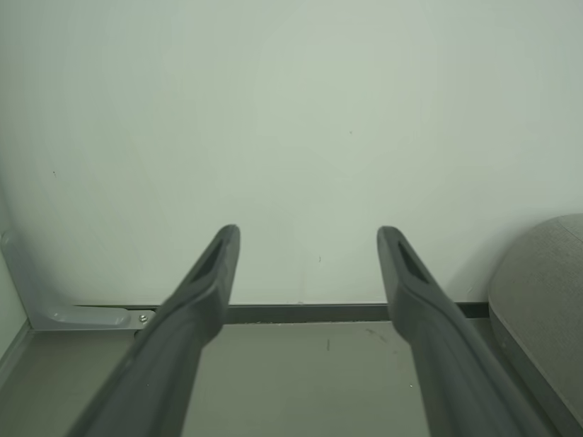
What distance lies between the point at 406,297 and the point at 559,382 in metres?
0.630

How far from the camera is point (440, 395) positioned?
0.068 meters

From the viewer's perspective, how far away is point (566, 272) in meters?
0.526

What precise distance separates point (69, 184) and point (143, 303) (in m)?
0.265

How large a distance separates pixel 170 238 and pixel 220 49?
0.323 meters

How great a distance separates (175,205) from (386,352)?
508mm

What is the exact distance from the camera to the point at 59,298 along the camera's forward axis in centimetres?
64.1

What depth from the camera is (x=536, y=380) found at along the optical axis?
0.561 m

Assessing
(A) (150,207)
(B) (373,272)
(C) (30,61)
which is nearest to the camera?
(C) (30,61)

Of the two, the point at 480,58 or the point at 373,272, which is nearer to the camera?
the point at 480,58

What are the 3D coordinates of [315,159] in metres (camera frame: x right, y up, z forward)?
(0.041, 0.097, 0.565)

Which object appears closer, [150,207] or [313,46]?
[313,46]

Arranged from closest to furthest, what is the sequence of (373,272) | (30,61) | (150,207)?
(30,61), (150,207), (373,272)

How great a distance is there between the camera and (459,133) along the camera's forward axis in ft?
1.850

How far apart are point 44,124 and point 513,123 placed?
736mm

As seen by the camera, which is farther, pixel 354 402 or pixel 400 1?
pixel 354 402

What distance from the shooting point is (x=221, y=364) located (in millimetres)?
640

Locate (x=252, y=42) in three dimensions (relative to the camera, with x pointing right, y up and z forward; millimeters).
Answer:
(-52, 242, 474)

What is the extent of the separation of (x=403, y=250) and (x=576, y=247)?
61.3 centimetres

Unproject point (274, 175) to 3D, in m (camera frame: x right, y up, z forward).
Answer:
(-0.028, 0.071, 0.574)

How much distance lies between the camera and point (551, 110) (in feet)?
1.822

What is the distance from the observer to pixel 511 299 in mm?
624

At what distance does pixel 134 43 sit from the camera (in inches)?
18.20
